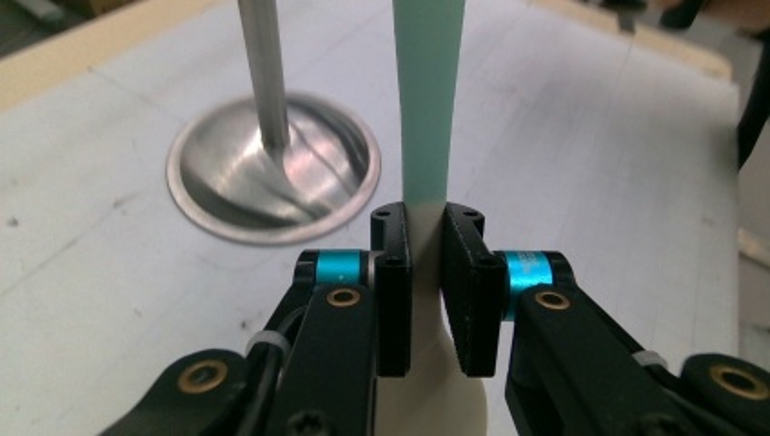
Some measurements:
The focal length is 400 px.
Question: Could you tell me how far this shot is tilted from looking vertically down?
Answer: ~36 degrees.

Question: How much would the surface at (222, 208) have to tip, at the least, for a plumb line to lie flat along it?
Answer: ~86 degrees.

